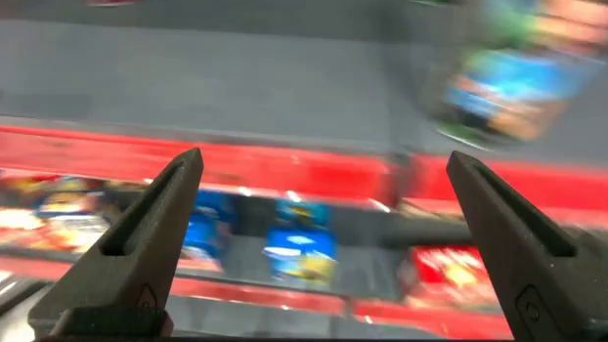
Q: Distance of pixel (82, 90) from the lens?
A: 28.4 centimetres
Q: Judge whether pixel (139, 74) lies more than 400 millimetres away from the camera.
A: no
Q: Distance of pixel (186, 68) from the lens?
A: 30.3 centimetres
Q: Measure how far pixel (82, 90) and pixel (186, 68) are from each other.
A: 9.2 centimetres
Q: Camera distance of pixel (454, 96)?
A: 24.0 centimetres
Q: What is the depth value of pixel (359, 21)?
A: 36.2 centimetres
